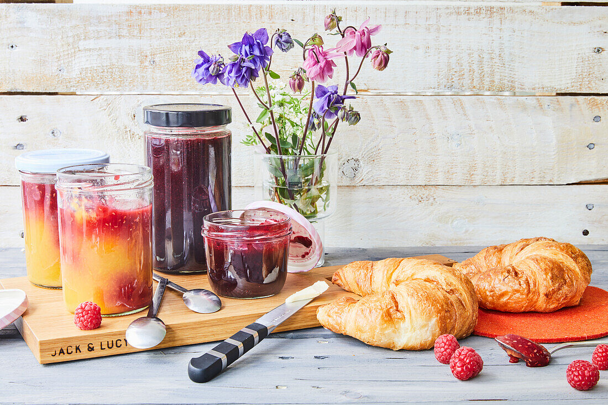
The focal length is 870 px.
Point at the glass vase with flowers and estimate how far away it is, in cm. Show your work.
Position in the image: (296, 107)
Opposite edges: (296, 40), (320, 264)
Size in pixels = √((320 − 296)² + (264 − 40)²) = 225 px
Physical size ≈ 24.1 cm
Depth = focal length × physical size ÷ size in pixels = 870 × 24.1 ÷ 225 = 93.2 cm
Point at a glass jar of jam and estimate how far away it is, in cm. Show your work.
Position in the image: (186, 178)
Opposite edges: (178, 272), (192, 104)
Size in pixels = √((192 − 178)² + (272 − 104)²) = 169 px
Physical size ≈ 17.1 cm
Depth = focal length × physical size ÷ size in pixels = 870 × 17.1 ÷ 169 = 88.0 cm
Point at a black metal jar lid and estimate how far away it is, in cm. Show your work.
Position in the image: (187, 115)
Opposite edges: (144, 115), (231, 115)
Size in pixels = 231 − 144 = 87 px
Physical size ≈ 8.7 cm
Depth = focal length × physical size ÷ size in pixels = 870 × 8.7 ÷ 87 = 87.0 cm
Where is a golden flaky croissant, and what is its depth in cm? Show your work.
Position in the image: (402, 303)
Opposite edges: (316, 310), (476, 303)
Size in pixels = √((476 − 316)² + (310 − 303)²) = 160 px
Physical size ≈ 14.0 cm
Depth = focal length × physical size ÷ size in pixels = 870 × 14.0 ÷ 160 = 76.1 cm
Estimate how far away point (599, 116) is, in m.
1.103
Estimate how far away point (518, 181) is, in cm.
111.3
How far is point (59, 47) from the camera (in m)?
1.055
